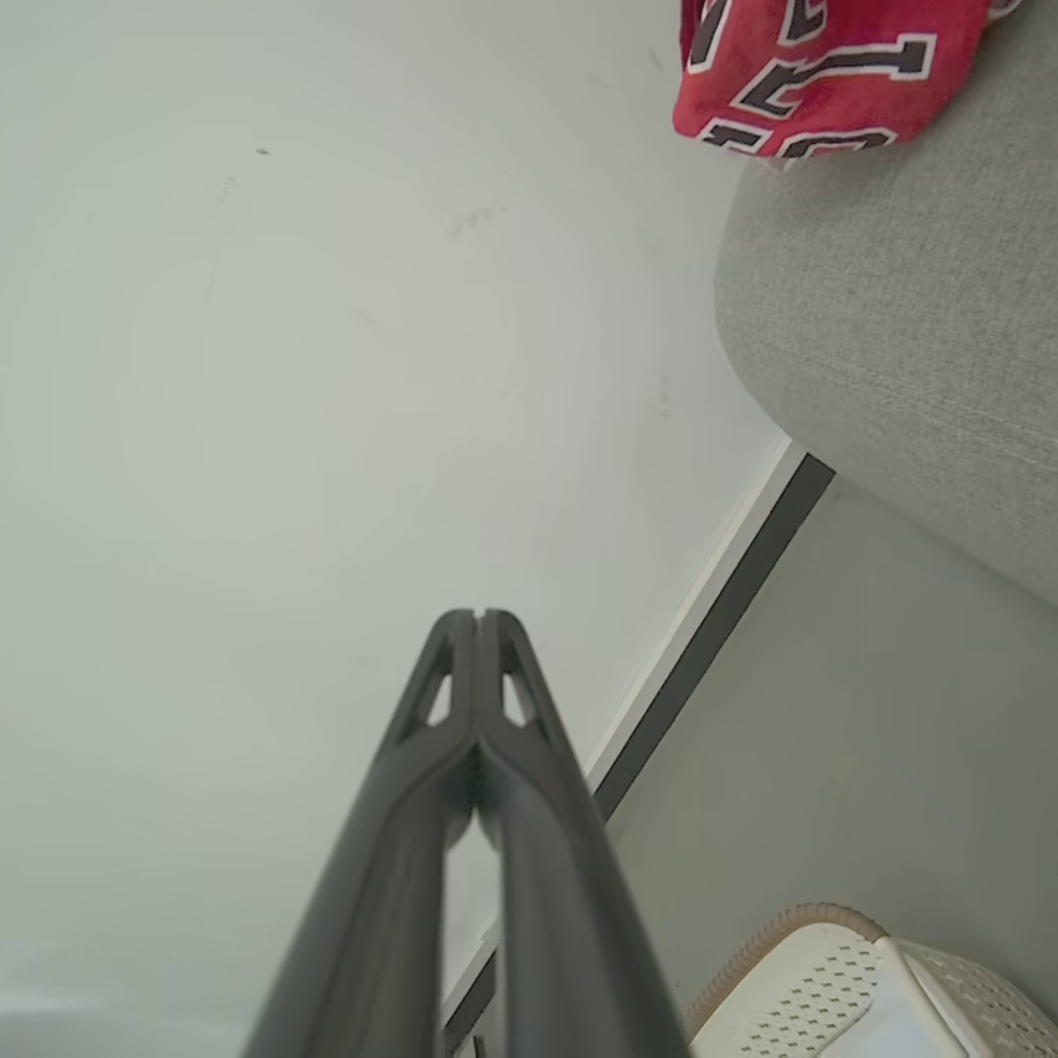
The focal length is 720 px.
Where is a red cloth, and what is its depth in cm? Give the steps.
Pixel: (817, 75)
Edge pixels: (682, 79), (964, 79)
Apparent size = 964 - 682 = 282 px
Actual size ≈ 8.6 cm
Depth = focal length · actual size / apparent size = 720 · 8.6 / 282 = 22.0 cm
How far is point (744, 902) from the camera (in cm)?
67.8
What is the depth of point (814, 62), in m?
0.221
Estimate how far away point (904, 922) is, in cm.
52.4
